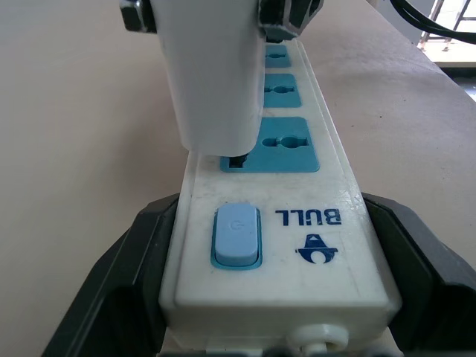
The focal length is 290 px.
Determine the distance from the power strip at (320,290) to the switch at (236,232).
1. 1 in
2. 2 in
-> 1
